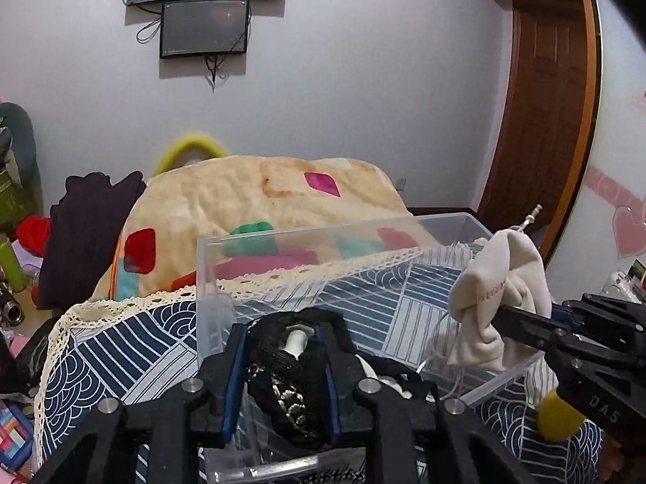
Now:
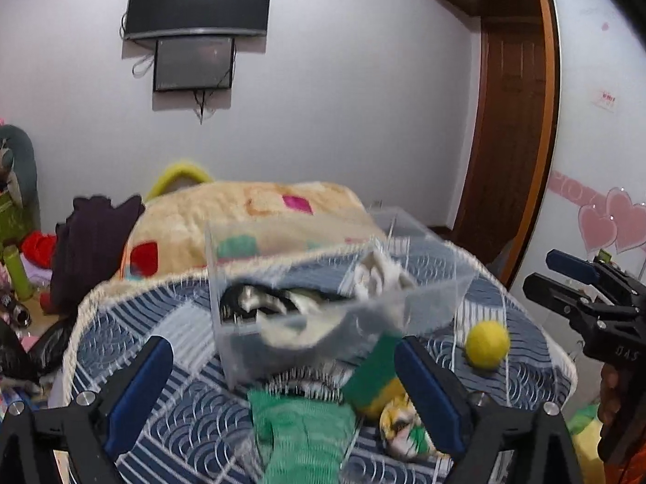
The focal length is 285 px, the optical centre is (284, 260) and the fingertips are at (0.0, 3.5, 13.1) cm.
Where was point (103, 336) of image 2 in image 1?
[72, 385]
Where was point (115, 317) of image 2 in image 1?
[84, 360]
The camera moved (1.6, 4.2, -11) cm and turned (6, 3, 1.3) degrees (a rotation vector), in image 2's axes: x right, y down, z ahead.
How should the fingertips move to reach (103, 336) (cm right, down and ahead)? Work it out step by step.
Same point in image 1: (72, 385)
Lens distortion: too large to triangulate
Depth by eye ≈ 25.9 cm
Right of the camera ≈ -19.8 cm
Down from the camera ≈ 8.3 cm
Offset = (right, down, depth) − fingertips = (-19.8, 8.3, 25.9) − (0.0, 3.5, 13.1) = (-19.8, 4.8, 12.8) cm
Would closing now pinch that exact spot? no
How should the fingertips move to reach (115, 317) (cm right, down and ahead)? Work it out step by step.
Same point in image 1: (84, 360)
Lens distortion: too large to triangulate
Depth by eye ≈ 28.2 cm
Right of the camera ≈ -19.5 cm
Down from the camera ≈ 6.6 cm
Offset = (right, down, depth) − fingertips = (-19.5, 6.6, 28.2) − (0.0, 3.5, 13.1) = (-19.5, 3.1, 15.1) cm
Would closing now pinch that exact spot? no
